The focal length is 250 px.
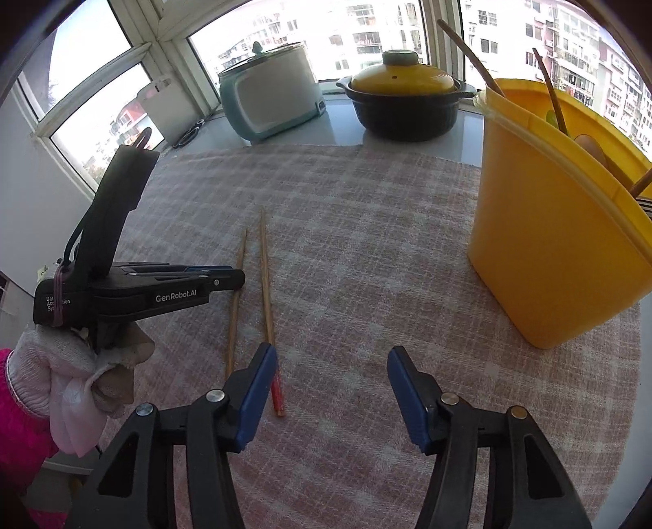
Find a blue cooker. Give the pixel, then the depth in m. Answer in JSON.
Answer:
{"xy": [269, 102], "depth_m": 0.320}

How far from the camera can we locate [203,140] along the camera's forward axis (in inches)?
19.71

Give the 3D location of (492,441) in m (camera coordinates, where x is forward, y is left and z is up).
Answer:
(0.057, -0.054, -0.052)

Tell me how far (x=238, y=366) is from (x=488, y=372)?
0.631 feet

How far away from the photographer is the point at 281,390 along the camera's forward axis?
174 millimetres

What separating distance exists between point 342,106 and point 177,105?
0.529 m

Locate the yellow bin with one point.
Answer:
(562, 244)

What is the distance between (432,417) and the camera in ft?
0.224

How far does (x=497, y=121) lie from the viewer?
0.074 metres

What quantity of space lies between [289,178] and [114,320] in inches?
10.17

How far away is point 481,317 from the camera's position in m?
0.162

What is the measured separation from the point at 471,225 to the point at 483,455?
192 millimetres

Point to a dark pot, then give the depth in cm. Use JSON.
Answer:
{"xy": [408, 102], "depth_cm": 21.9}

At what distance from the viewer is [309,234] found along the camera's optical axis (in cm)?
24.0

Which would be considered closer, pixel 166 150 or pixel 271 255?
pixel 271 255

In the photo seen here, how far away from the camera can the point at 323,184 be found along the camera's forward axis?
0.897 feet

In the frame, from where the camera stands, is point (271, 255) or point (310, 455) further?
point (271, 255)

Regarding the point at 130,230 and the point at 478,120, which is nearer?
the point at 478,120

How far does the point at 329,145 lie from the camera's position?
12.57 inches

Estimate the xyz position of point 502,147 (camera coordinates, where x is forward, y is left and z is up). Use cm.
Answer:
(8.5, -8.2, 6.4)
